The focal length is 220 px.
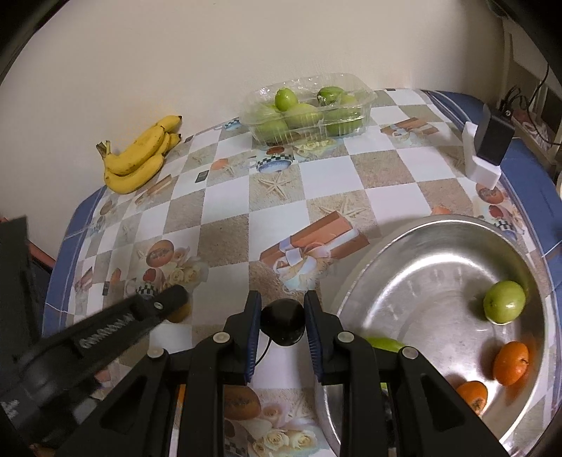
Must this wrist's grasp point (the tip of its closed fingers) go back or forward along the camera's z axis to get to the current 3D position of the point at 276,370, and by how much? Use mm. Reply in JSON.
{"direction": "forward", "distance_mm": 31}

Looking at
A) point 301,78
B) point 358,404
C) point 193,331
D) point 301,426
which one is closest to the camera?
point 358,404

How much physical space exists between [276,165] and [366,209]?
0.131 metres

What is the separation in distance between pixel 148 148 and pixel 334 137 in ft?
1.105

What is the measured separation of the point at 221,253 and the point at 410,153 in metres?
0.270

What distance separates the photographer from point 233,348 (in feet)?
0.243

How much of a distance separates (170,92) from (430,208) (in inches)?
18.90

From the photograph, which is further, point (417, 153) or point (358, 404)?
point (417, 153)

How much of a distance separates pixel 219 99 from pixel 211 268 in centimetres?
33.6

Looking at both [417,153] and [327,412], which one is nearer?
[327,412]

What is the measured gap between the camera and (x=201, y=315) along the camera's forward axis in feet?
0.662

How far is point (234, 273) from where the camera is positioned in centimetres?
21.5

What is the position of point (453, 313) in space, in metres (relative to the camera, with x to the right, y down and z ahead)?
(0.153, 0.063, 0.136)

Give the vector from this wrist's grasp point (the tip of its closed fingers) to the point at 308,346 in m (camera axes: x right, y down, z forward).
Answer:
(0.022, 0.051, 0.035)

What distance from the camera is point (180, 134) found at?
398mm

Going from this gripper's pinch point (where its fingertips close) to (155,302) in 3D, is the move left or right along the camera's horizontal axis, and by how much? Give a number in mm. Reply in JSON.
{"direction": "left", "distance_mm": 86}

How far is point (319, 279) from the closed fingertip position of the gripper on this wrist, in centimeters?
6.9

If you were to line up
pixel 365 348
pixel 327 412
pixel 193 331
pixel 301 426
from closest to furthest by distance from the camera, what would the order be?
1. pixel 365 348
2. pixel 327 412
3. pixel 301 426
4. pixel 193 331

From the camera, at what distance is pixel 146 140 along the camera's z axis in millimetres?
326

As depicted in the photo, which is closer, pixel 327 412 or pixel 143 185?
pixel 327 412

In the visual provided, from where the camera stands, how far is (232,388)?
0.522ft

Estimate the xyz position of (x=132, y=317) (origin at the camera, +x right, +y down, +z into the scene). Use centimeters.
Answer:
(-6.8, 3.5, 7.8)

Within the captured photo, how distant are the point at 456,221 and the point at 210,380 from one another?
20.6cm

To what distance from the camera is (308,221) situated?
22.0 cm

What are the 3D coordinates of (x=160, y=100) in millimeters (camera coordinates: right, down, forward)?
(-247, -290, 322)

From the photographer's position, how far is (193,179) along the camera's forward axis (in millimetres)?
313

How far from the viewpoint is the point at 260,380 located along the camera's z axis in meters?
0.158
